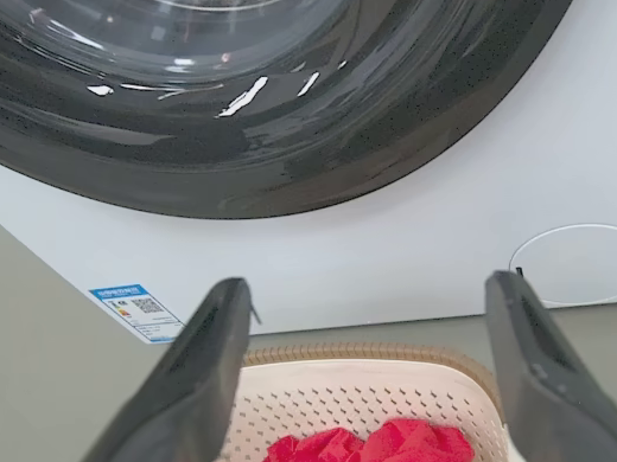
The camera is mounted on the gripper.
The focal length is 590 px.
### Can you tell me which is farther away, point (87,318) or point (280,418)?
point (87,318)

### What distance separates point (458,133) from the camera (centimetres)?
35.9 cm

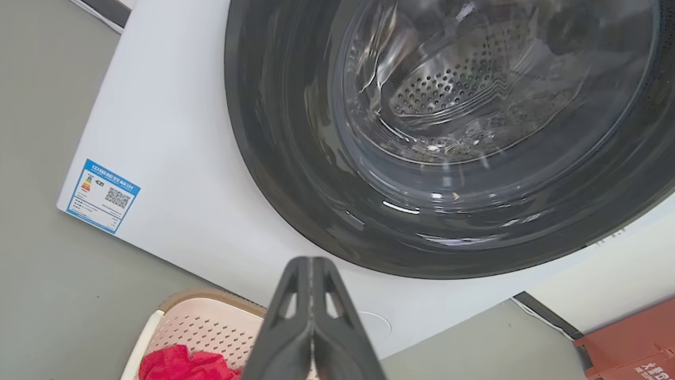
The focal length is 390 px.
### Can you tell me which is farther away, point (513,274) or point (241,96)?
point (513,274)

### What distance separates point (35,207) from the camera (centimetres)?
50.7 cm

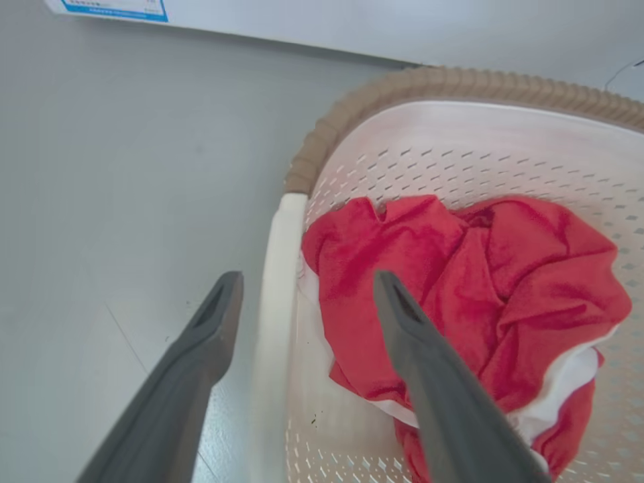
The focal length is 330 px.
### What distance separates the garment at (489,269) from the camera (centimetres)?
22.9 cm

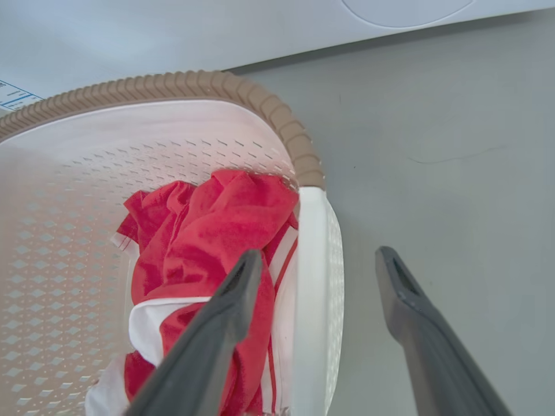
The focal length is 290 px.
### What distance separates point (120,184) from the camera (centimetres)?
26.9 cm

